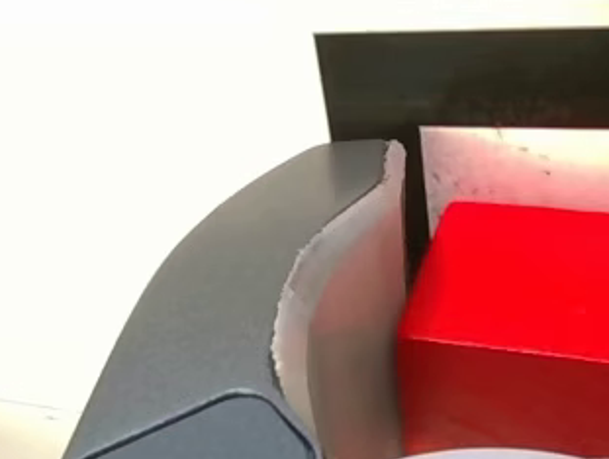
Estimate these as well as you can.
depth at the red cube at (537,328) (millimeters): 113
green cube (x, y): not visible
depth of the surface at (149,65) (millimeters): 155
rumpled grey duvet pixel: not visible
